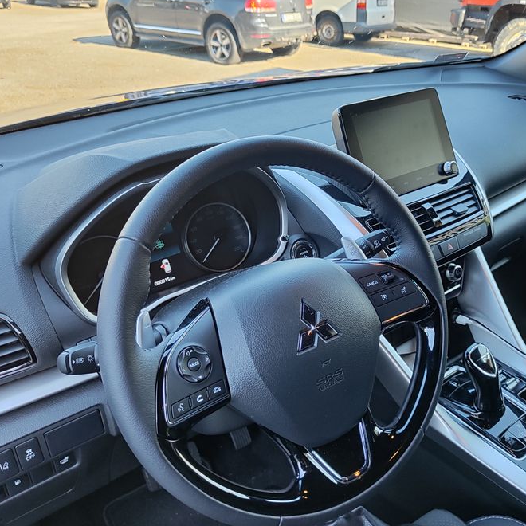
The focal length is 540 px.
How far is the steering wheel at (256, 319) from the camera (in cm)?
55.8
